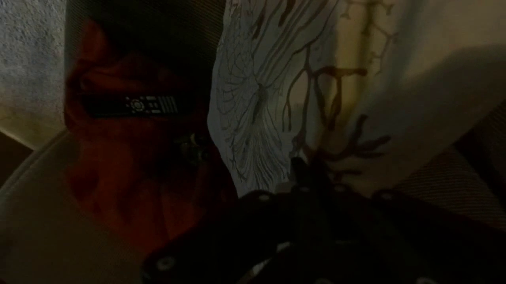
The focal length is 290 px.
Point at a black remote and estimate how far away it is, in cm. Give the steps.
Position in the image: (134, 105)
Endpoints: (83, 106), (194, 103)
Span in the image = √((194 - 83)² + (106 - 103)²) = 111 px
Actual span ≈ 23.8 cm
Depth = focal length × actual span / span in the image = 290 × 23.8 / 111 = 62.2 cm
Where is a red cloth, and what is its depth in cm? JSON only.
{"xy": [130, 157], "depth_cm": 57.9}
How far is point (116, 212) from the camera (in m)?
0.590
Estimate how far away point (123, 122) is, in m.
0.597
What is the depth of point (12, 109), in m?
1.428
